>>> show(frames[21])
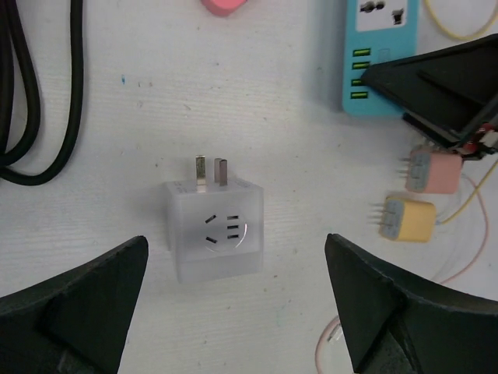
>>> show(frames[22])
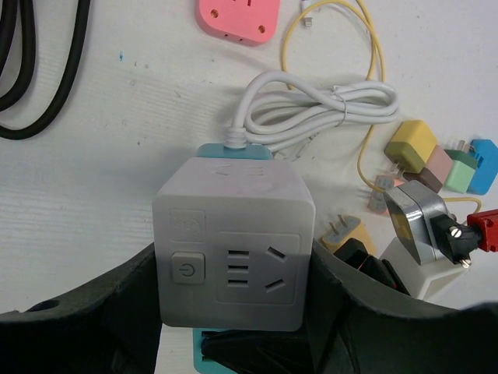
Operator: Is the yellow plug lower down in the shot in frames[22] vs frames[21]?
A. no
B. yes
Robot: A.
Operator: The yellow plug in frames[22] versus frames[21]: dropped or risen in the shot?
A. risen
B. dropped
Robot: A.
